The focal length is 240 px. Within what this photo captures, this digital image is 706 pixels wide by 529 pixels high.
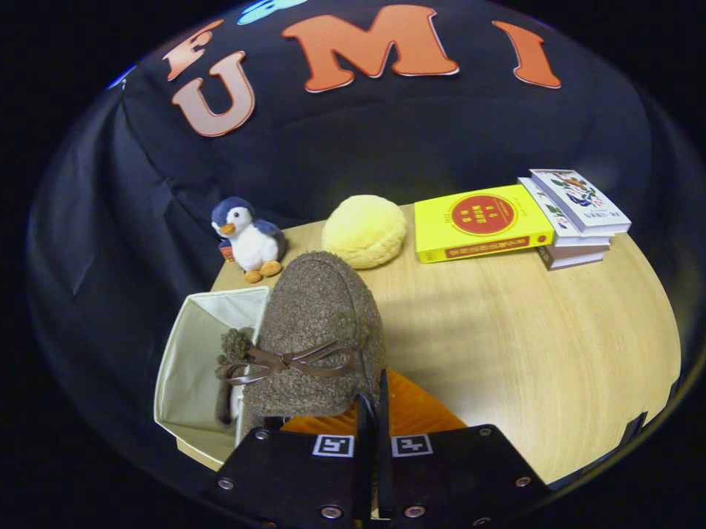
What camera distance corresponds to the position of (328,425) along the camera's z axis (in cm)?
8.2

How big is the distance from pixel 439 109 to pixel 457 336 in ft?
1.84

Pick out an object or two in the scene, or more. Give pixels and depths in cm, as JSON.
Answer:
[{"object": "cream fabric storage box", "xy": [191, 360], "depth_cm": 30.1}, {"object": "round yellow cushion", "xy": [363, 231], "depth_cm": 41.6}, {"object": "plush penguin", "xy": [248, 239], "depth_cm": 51.9}, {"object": "yellow book", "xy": [478, 222], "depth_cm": 41.6}, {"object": "counter", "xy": [522, 345], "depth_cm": 28.0}, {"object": "thin brown ribbon bow", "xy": [287, 361], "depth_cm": 11.8}]

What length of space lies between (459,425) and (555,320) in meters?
0.35

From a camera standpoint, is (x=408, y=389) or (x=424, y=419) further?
(x=408, y=389)

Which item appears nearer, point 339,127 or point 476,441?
point 476,441

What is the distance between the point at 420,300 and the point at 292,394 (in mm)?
333

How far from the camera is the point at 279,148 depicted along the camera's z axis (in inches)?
23.58

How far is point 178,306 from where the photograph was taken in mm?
810

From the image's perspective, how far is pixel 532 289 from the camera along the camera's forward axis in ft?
1.10

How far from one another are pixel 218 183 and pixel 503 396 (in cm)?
103.7

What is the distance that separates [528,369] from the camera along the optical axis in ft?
0.82

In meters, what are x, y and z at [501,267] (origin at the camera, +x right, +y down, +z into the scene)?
(0.273, 0.003, 0.388)

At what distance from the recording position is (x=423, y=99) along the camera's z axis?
418 millimetres

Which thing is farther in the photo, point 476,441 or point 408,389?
point 408,389

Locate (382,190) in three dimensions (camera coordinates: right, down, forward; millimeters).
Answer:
(83, -247, 668)

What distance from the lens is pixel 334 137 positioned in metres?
0.55

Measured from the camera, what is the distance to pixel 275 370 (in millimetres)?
115
